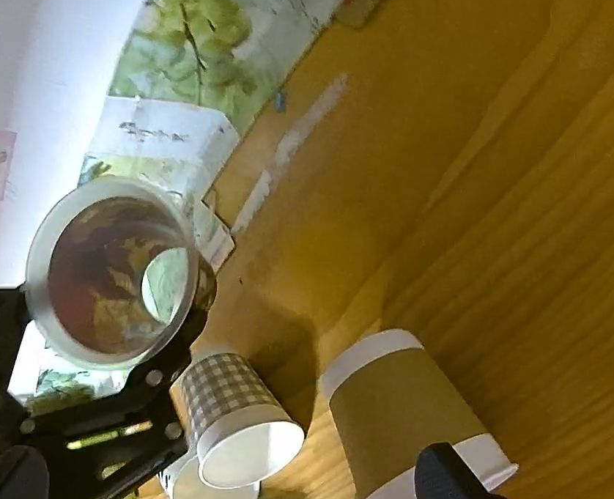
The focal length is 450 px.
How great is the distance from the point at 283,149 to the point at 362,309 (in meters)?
0.13

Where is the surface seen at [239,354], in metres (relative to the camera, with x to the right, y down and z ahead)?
(-0.051, 0.081, 0.342)

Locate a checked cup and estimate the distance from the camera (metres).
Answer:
(234,410), 0.258 metres

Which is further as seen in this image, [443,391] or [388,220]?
[388,220]

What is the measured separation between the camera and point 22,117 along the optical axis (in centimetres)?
27.8

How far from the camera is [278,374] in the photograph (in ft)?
1.01

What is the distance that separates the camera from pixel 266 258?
1.062 feet

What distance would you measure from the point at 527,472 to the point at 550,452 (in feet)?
0.05

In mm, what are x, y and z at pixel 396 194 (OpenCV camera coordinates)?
(49, -30, 243)

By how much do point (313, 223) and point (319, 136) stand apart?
0.06m

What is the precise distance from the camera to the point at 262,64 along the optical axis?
0.33 metres

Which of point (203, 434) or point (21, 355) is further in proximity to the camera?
point (21, 355)

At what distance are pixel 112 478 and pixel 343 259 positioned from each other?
175 mm

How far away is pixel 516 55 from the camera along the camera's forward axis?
0.19 metres

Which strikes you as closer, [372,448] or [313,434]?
[372,448]

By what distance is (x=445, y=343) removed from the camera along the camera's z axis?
0.701 feet

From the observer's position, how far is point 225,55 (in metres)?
0.33

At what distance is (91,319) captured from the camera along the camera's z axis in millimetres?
196

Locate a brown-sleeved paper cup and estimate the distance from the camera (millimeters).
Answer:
[410, 425], 165 millimeters

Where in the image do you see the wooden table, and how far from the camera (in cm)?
(593, 212), 16.3 cm
